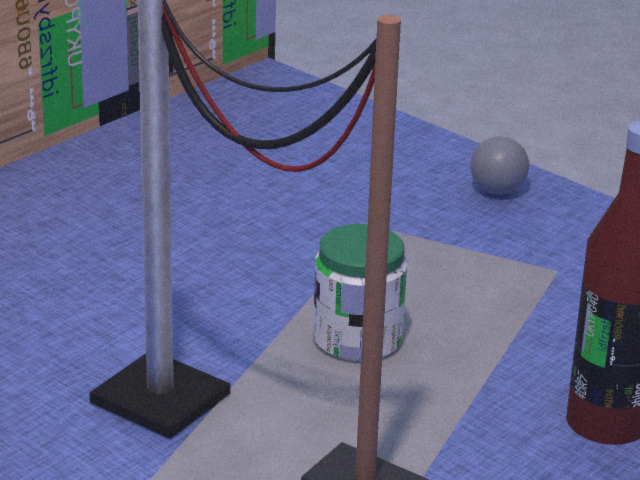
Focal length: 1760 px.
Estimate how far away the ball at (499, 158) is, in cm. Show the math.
Physical size: about 6.5 cm
Edges: (499, 136), (499, 194)
Size in pixels = 194 - 136 = 58 px
Depth = focal length * physical size / size in pixels = 1760 * 6.5 / 58 = 197.2 cm
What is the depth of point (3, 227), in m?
1.92
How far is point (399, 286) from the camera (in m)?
1.68
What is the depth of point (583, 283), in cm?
155.9
